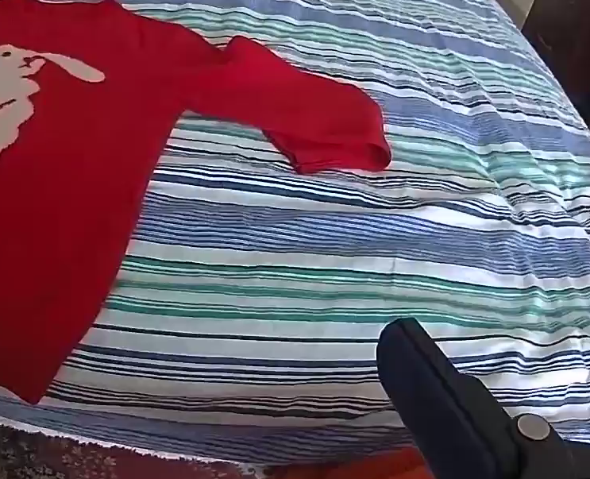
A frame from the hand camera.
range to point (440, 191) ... 0.466 m
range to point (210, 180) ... 0.401 m
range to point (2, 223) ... 0.313 m
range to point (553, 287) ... 0.425 m
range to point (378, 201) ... 0.436 m
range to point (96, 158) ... 0.378 m
